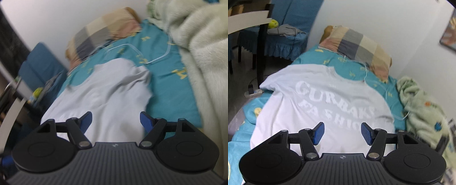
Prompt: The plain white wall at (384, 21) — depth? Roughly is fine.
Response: 894 millimetres

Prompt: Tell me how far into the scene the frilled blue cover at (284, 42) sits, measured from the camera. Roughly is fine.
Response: 713 millimetres

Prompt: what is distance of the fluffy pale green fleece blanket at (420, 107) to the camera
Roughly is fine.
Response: 500 millimetres

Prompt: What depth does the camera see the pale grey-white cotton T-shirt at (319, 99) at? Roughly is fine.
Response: 378 millimetres

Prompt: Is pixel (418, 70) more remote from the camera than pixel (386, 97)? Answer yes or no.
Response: yes

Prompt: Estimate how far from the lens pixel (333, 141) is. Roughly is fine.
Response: 292 millimetres

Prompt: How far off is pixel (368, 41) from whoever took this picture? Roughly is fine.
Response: 934 millimetres

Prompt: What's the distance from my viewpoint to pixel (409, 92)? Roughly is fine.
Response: 750 millimetres

